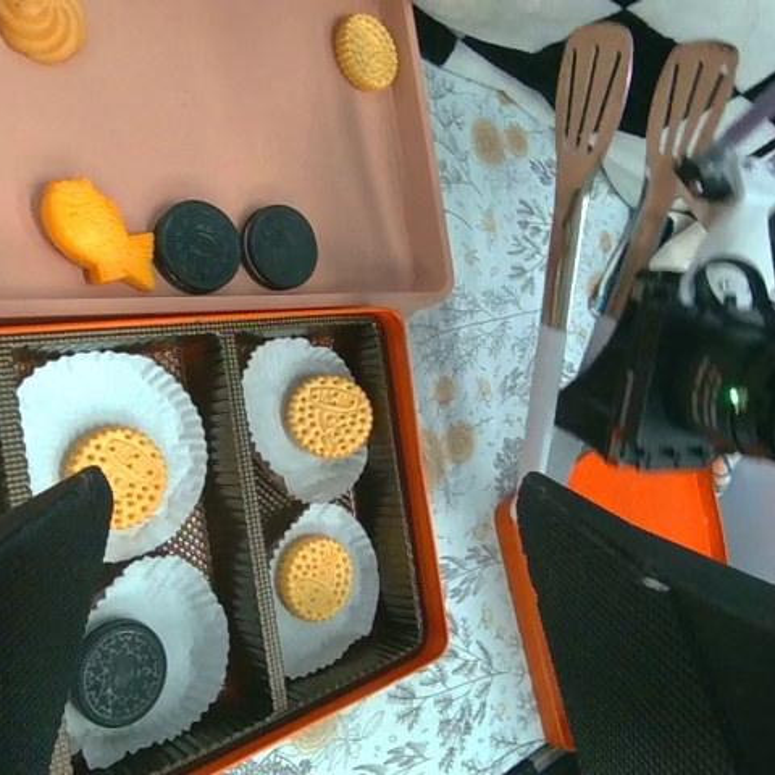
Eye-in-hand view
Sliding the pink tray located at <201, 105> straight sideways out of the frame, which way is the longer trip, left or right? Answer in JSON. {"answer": "right"}
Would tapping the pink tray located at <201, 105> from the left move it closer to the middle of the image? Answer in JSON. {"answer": "yes"}
